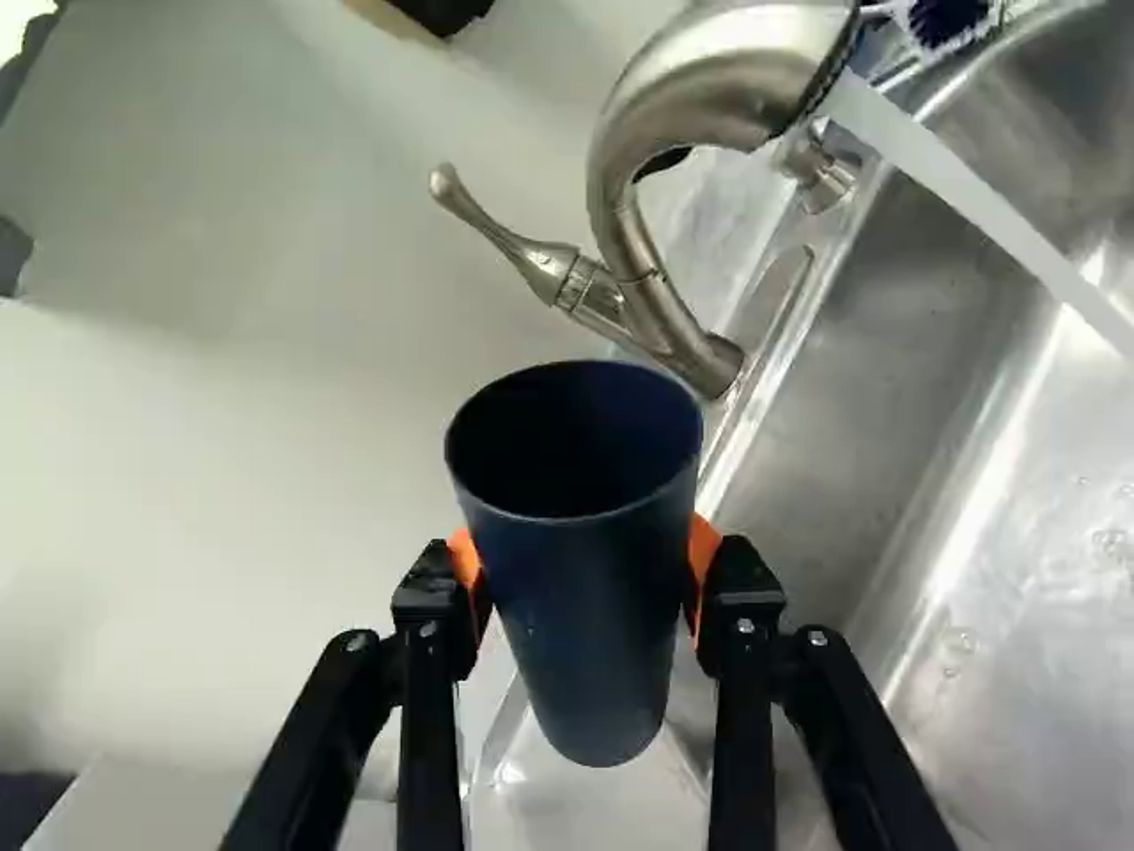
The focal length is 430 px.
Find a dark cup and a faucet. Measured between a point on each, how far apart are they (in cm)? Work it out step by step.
Dark cup: at (573, 456), depth ≈ 18.3 cm
Faucet: at (737, 71), depth ≈ 12.7 cm
Gap in the image plane ≈ 12.9 cm
Depth gap = 18.3 - 12.7 = 5.6 cm
Distance = sqrt(gap in the image plane^2 + depth gap^2) = sqrt(12.9^2 + 5.6^2) = 14.1 cm
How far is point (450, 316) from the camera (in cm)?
39.6
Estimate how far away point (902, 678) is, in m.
0.34
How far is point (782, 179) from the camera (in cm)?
43.5
